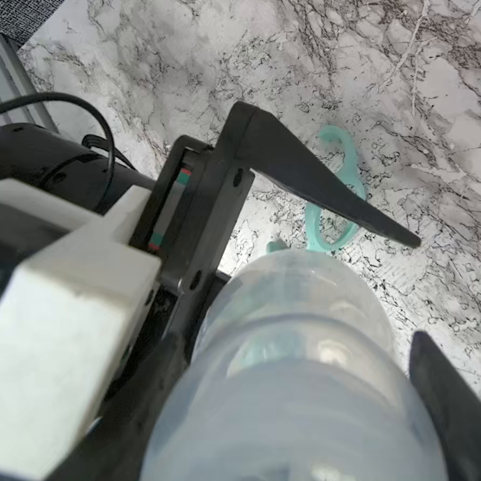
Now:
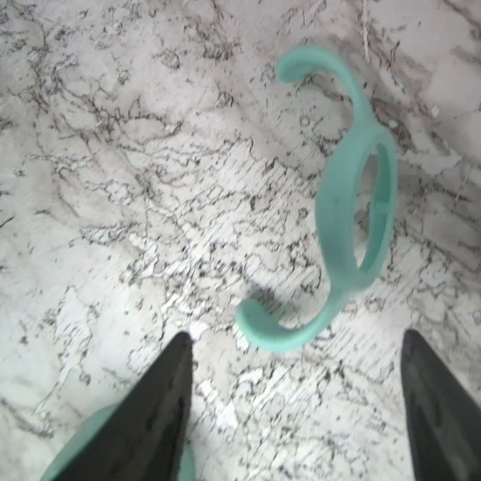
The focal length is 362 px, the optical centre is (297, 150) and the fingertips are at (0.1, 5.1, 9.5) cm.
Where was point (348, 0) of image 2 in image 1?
[405, 80]
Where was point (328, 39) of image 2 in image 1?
[391, 101]
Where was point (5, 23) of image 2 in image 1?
[224, 85]
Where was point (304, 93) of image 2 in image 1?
[376, 130]
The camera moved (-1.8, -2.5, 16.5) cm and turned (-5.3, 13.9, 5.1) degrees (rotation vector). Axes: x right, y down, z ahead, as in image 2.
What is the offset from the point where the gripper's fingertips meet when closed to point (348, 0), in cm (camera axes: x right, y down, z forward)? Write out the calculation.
Match in image 1: (405, 80)
Lens distortion: small
Without the rotation = (405, 80) rotated by (5.3, -13.9, -5.1) degrees = (308, 43)
Parallax in y = 43 - 0 = 43 px
Pixels from centre = 43 - 150 = -107 px
Depth = (focal length * move down - pixels from centre * move ahead) / parallax = (362 * (-2.5) - (-107) * 16.5) / 43 = (-905 - (-1765.5)) / 43 = 860.5 / 43 = 20.0 cm
Right of the camera ≈ 2.9 cm
Down from the camera ≈ -7.7 cm
From the fingertips = (right, down, depth) - fingertips = (2.9, -7.7, 20.0) - (0.1, 5.1, 9.5) = (2.8, -12.8, 10.5) cm
Between the fingers? no
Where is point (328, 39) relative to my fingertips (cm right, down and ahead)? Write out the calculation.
Match in image 1: (391, 101)
Lens distortion: small
Without the rotation = (391, 101) rotated by (5.3, -13.9, -5.1) degrees = (296, 64)
Parallax in x = 296 - 328 = -32 px
Pixels from centre = 296 - 297 = -1 px
Depth = (focal length * move right - pixels from centre * move ahead) / parallax = (362 * (-1.8) - (-1) * 16.5) / (-32) = (-651.6 - (-16.5)) / (-32) = -635.1 / (-32) = 19.8 cm
Right of the camera ≈ 1.7 cm
Down from the camera ≈ -5.7 cm
From the fingertips = (right, down, depth) - fingertips = (1.7, -5.7, 19.8) - (0.1, 5.1, 9.5) = (1.6, -10.8, 10.3) cm
Between the fingers? no
